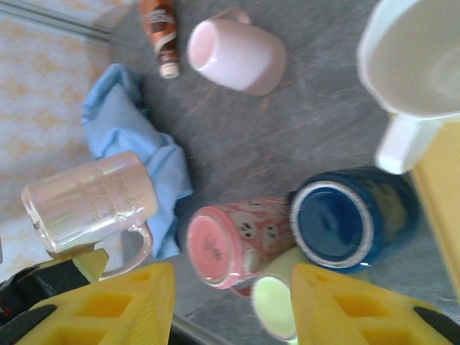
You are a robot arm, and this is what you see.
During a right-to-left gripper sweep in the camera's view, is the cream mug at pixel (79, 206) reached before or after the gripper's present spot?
after
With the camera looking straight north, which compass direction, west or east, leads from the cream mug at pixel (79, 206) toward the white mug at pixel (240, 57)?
east
